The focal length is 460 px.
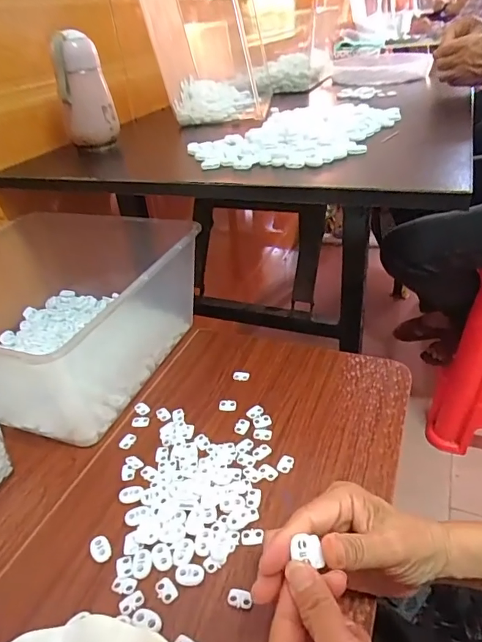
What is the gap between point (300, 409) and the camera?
0.501 m

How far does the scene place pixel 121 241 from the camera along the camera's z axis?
25.97 inches

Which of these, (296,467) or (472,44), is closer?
(296,467)

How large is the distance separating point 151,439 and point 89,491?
78 millimetres

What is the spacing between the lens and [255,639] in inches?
12.59

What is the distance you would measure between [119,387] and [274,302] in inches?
47.11

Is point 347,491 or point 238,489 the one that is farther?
point 238,489

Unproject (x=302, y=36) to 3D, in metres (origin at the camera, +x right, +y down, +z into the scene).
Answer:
(0.247, -1.146, 1.832)

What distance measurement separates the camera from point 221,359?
57.2 cm

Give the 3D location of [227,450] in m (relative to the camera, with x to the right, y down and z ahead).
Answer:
(-0.013, 0.130, 0.457)

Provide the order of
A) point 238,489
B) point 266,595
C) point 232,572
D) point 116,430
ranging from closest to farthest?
point 266,595 < point 232,572 < point 238,489 < point 116,430

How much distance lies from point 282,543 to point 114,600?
0.161 meters

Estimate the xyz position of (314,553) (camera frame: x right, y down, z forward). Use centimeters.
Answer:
(4.5, 14.2, 27.9)

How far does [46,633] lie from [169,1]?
37.43 inches

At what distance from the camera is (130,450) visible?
1.543 feet

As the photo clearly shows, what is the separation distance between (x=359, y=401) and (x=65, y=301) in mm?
463

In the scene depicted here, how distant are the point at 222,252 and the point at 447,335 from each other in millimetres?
933

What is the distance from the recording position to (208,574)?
0.360 meters

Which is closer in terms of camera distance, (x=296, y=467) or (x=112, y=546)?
(x=112, y=546)

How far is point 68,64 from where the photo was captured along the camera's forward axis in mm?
615

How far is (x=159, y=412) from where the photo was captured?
50.9 centimetres

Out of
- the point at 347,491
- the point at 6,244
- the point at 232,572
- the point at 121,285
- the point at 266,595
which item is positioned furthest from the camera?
the point at 121,285

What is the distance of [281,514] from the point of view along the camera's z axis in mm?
398
